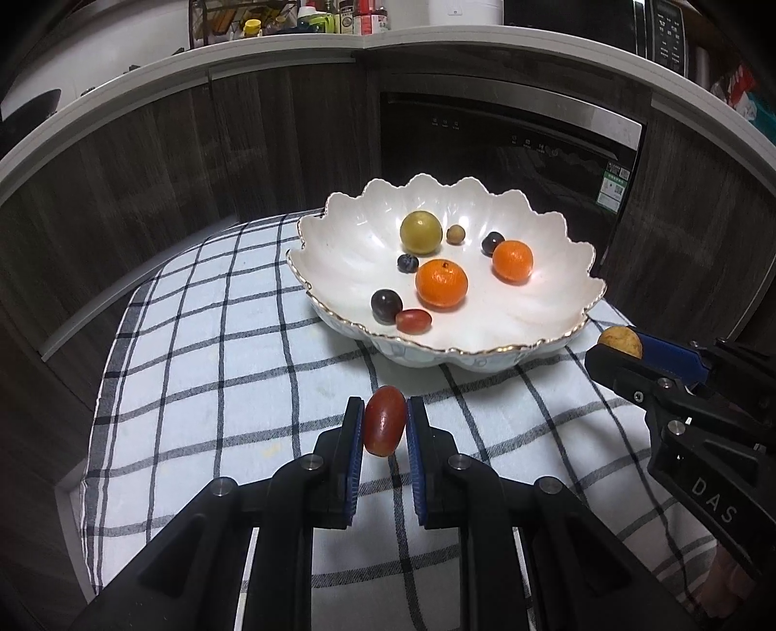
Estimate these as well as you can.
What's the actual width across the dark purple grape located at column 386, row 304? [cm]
2.7 cm.
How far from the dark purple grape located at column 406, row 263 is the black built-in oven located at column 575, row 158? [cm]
39.6 cm.
